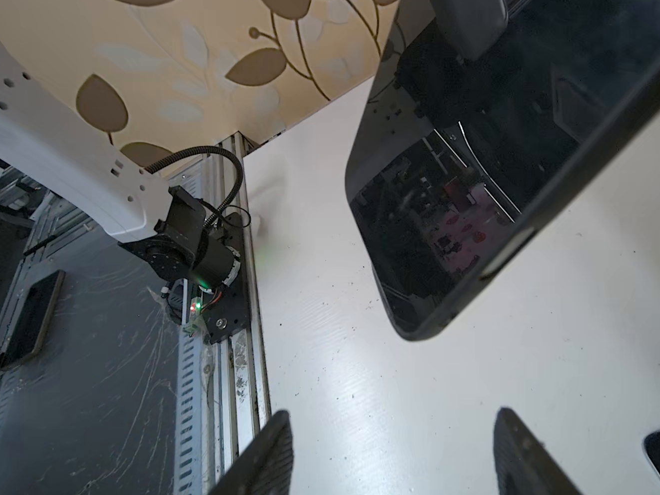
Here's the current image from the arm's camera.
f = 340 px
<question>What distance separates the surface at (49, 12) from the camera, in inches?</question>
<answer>22in</answer>
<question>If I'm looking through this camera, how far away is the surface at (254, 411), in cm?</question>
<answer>42cm</answer>
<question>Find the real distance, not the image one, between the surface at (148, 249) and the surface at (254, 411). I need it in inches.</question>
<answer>8in</answer>
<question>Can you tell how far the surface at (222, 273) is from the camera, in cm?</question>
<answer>51cm</answer>
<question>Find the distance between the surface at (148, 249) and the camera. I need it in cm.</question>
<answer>43cm</answer>
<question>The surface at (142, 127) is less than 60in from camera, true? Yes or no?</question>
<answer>yes</answer>
